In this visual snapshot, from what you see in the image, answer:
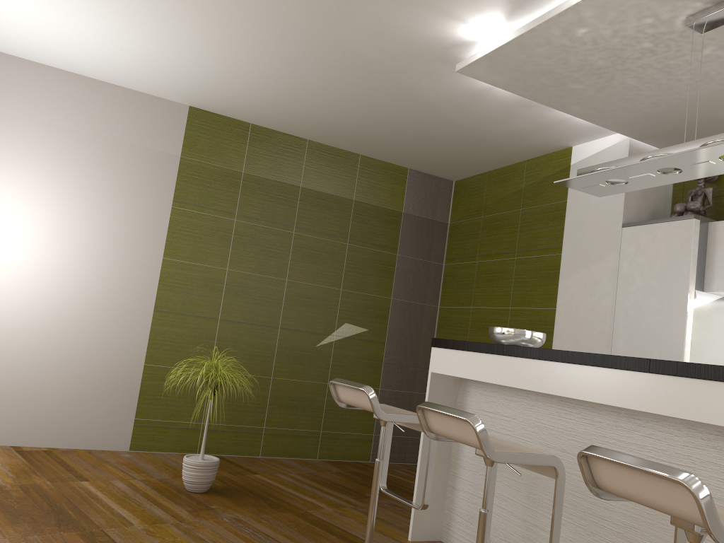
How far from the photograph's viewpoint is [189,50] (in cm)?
404

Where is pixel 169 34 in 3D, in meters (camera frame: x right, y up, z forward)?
(-1.18, 1.45, 3.84)

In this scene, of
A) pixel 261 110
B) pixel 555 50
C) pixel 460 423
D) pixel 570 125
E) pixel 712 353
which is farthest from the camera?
pixel 261 110

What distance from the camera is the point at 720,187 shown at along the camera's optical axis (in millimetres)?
4169

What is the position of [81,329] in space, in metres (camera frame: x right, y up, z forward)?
(-2.08, -0.43, 4.65)

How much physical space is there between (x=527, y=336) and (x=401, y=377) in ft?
8.66

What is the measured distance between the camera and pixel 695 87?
3419 millimetres

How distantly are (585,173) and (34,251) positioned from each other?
3.77 meters

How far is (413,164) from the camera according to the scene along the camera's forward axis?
583cm

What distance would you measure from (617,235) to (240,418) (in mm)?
3228

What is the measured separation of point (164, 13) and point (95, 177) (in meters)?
1.64

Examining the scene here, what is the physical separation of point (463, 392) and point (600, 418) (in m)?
1.01

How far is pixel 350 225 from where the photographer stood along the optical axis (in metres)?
5.68

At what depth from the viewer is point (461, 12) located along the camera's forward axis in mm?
3154

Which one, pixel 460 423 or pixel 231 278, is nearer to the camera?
pixel 460 423

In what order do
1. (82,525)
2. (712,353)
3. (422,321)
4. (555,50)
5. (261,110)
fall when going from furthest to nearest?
(422,321) > (261,110) > (712,353) > (555,50) > (82,525)

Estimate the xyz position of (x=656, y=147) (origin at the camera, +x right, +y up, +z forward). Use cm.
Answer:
(205, 86, 436)

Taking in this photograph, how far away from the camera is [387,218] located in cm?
585

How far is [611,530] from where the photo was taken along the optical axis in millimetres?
2581

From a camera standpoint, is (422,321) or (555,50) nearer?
(555,50)

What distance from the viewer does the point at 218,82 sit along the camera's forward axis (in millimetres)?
4503

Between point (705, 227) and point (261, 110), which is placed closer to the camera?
point (705, 227)

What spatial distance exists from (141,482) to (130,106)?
2.80m
